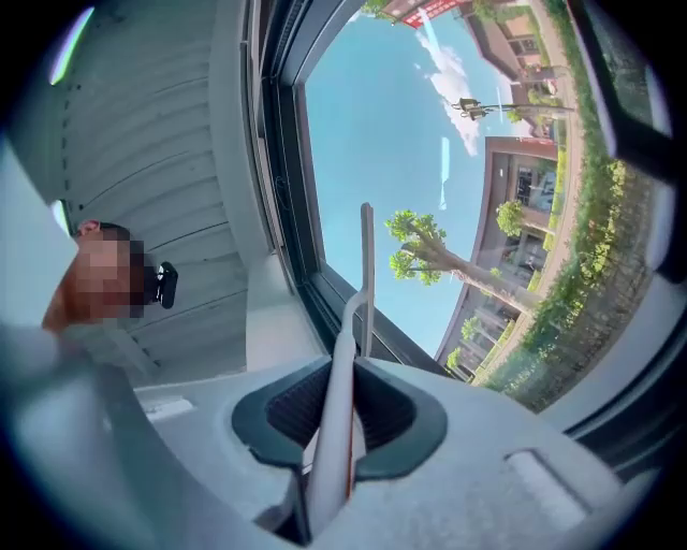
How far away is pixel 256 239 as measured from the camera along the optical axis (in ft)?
3.77

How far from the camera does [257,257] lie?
3.879 feet

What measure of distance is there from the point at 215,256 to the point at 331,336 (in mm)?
1461

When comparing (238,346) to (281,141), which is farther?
(238,346)

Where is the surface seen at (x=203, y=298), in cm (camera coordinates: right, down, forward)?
(-142.1, 20.4, 132.8)

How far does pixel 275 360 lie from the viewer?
404 mm

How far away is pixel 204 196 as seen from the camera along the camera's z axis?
40.25 inches

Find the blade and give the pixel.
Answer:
(366, 270)

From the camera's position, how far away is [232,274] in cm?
139.8

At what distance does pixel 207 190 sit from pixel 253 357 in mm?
1429

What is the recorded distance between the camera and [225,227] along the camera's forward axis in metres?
1.21

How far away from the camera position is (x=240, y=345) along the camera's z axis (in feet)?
5.61

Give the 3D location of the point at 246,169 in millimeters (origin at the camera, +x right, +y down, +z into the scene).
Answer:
(-678, -746, 898)

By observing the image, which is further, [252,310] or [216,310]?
[216,310]

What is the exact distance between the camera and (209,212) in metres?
1.10

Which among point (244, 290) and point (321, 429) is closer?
point (321, 429)

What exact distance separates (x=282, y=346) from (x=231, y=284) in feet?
4.49

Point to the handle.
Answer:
(335, 408)

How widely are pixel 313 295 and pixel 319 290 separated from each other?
29mm
